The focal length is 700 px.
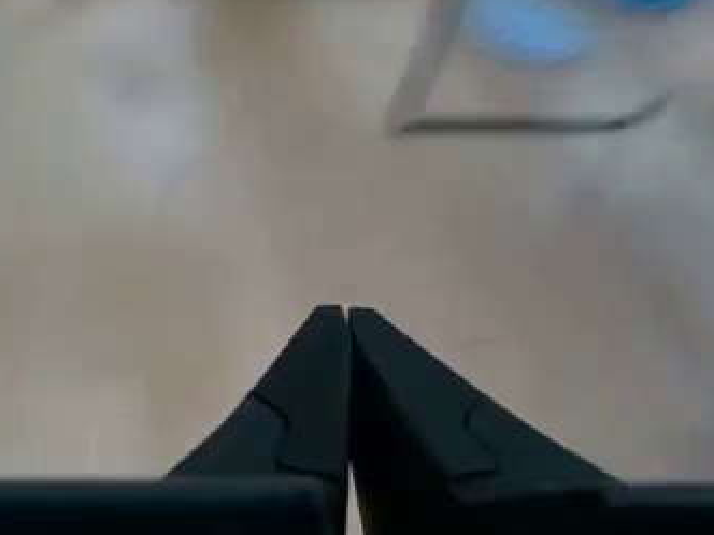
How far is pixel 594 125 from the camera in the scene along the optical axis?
20.32 inches

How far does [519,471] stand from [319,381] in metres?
0.025

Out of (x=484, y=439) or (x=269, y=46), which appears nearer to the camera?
(x=484, y=439)

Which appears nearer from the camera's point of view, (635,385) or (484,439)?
(484,439)

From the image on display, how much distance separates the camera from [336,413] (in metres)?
0.073

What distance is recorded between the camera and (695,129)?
1.800ft

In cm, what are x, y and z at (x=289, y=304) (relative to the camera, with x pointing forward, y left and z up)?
(33.6, 3.3, -1.7)

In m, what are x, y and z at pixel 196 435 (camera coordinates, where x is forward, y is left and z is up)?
(0.280, 0.065, -0.067)

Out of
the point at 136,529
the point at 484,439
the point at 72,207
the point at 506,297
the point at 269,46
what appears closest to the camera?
the point at 136,529

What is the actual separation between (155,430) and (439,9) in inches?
17.28

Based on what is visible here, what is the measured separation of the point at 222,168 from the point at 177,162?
2.5 cm

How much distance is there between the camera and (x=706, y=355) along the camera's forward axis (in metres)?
0.389

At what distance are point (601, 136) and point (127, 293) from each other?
0.354 m

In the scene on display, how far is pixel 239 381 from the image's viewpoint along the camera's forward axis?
0.990 feet

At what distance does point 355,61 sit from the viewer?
1.622 feet

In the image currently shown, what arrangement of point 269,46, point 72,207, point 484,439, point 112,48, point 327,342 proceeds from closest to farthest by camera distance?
point 484,439, point 327,342, point 72,207, point 112,48, point 269,46

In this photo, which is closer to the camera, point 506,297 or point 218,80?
point 506,297

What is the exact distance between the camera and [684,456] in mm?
341

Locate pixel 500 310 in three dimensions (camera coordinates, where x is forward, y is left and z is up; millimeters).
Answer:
(371, -72, -22)

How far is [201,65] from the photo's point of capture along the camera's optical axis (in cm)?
44.4

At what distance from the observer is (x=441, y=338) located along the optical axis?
0.348m

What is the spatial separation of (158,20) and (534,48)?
30.0cm

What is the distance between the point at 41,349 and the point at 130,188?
10.6 cm
